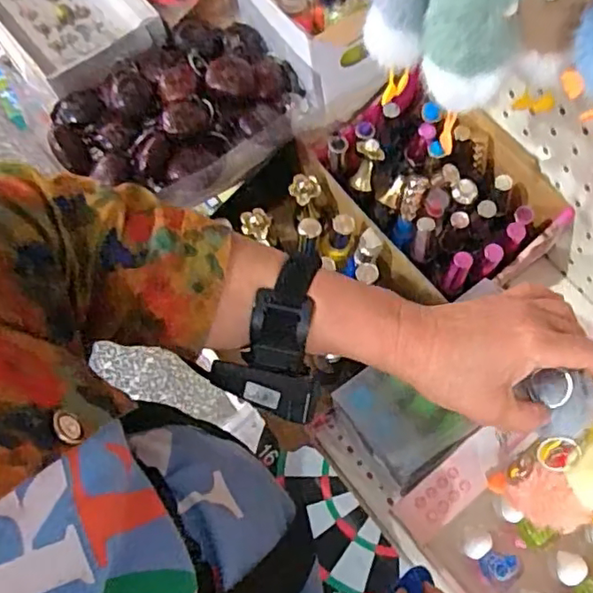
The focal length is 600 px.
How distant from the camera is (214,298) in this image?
0.360m

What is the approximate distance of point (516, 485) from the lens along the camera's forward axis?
398 mm

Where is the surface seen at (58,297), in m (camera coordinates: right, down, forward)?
(-0.121, 0.003, 0.324)

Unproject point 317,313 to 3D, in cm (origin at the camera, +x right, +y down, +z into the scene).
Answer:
(1.5, 1.2, 36.2)

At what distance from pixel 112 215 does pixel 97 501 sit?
6.31 inches

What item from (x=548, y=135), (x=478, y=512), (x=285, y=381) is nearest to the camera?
(x=285, y=381)

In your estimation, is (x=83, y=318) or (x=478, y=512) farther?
(x=478, y=512)

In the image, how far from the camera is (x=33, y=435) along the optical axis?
23.9 cm

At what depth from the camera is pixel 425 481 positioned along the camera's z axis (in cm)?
43.4

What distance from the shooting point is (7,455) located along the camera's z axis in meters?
0.227

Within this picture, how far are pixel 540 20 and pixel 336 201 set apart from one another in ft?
0.906

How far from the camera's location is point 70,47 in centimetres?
61.6

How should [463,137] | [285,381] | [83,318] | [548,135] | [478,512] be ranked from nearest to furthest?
[83,318] → [285,381] → [478,512] → [548,135] → [463,137]

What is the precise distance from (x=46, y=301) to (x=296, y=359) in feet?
0.479

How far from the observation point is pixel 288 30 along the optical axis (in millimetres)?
531

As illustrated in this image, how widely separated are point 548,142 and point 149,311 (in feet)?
1.185

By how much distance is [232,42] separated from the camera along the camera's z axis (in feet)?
1.954

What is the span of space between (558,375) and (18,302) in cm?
31.8

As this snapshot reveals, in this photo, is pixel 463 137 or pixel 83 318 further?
pixel 463 137

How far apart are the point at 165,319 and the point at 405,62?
209mm

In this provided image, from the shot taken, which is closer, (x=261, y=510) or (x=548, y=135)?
(x=261, y=510)

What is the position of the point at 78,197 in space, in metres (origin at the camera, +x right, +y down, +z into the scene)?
(-0.116, -0.051, 0.344)

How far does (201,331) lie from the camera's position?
373mm
